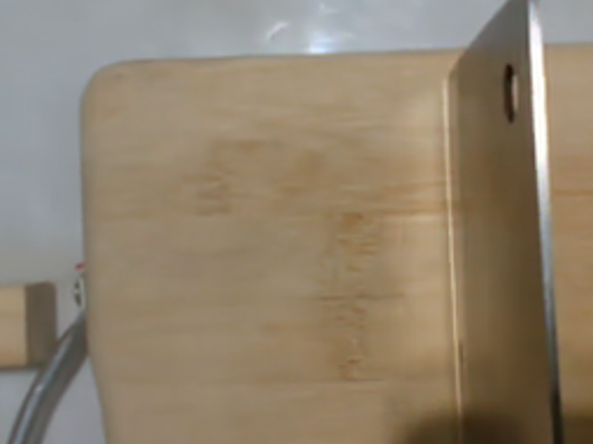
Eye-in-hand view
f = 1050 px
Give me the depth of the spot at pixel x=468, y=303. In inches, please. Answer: around 8.4 in
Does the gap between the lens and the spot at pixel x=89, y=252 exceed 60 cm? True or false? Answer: false
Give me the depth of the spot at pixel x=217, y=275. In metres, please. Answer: around 0.251 m
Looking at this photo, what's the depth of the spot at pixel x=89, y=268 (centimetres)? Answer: around 25.4 cm
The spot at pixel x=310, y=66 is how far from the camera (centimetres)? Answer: around 25.0 cm
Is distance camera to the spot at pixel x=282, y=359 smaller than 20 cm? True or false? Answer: false
